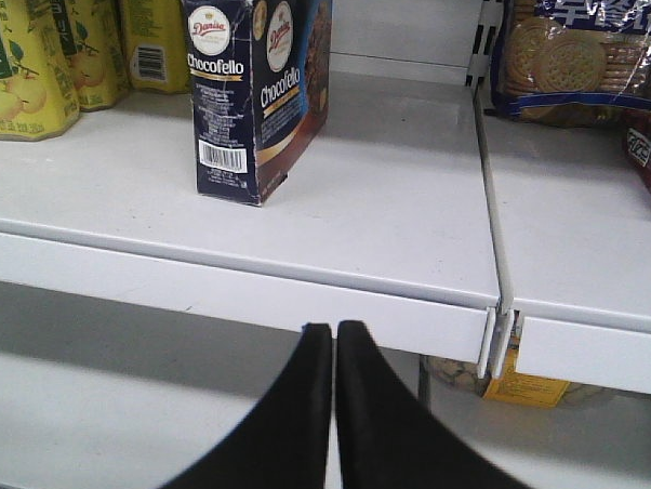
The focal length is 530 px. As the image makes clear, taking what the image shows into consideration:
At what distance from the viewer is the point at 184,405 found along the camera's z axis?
1.928 feet

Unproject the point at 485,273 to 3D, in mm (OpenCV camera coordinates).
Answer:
(86, 16, 289)

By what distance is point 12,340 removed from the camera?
0.651m

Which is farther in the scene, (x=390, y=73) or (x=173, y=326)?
(x=173, y=326)

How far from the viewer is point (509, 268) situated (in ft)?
0.929

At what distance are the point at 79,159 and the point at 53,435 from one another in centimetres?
32.4

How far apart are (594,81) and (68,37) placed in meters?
0.418

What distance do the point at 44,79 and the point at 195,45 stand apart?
0.523 ft

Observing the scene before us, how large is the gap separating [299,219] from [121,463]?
0.356 metres

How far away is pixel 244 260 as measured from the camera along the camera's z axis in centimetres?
29.0

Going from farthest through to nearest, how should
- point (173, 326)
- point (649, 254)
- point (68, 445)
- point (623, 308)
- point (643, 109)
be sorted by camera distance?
point (173, 326) > point (68, 445) > point (643, 109) > point (649, 254) > point (623, 308)

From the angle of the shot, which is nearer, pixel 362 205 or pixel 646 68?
pixel 362 205

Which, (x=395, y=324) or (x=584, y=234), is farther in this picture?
(x=584, y=234)

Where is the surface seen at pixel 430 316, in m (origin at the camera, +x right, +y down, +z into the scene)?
(0.054, 0.037, 0.274)

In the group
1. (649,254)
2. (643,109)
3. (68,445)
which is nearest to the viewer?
(649,254)

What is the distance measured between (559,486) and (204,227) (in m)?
0.436

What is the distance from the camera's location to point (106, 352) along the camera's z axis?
2.112 ft

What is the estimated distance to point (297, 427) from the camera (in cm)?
7.6

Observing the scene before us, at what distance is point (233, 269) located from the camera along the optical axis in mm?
289

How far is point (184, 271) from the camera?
29.1cm

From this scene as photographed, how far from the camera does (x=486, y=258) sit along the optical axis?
301mm

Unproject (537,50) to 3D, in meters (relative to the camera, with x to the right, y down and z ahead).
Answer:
(0.176, -0.161, 0.439)

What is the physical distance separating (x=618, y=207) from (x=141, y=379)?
0.511 meters
